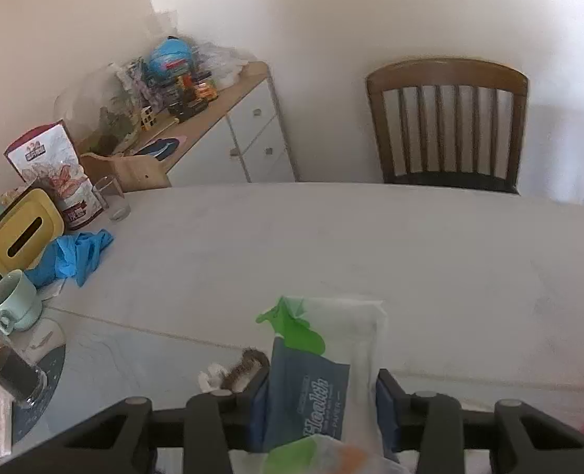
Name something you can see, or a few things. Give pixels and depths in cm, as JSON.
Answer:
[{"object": "cluttered sideboard", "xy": [213, 122], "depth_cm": 92.8}, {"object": "blue tissue pack", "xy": [321, 384], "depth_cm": 12.5}, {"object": "green mug", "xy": [14, 301], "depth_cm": 50.1}, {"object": "yellow tissue box", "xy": [20, 238], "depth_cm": 60.9}, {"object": "wooden chair", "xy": [448, 122], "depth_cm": 104.5}]

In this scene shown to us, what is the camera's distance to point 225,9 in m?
1.07

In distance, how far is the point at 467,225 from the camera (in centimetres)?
46.2

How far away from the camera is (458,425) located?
7.2cm

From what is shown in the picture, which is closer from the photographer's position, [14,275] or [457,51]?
[14,275]

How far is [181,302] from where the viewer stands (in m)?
0.49

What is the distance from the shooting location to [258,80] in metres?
1.13

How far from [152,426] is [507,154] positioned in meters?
1.17

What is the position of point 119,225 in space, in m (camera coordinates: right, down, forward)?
(-0.329, -0.030, 0.694)

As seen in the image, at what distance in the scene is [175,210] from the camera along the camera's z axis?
67.2 cm

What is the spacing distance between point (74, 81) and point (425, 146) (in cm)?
103.0

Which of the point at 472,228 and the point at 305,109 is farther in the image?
the point at 305,109

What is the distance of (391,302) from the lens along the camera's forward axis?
0.40 metres

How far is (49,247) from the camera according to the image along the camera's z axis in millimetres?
622

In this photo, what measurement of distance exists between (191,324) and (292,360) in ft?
1.15

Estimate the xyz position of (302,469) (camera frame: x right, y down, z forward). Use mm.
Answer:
(2, 70, 104)

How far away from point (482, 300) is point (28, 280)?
0.67m

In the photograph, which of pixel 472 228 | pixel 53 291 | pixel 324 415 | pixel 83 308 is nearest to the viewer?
pixel 324 415
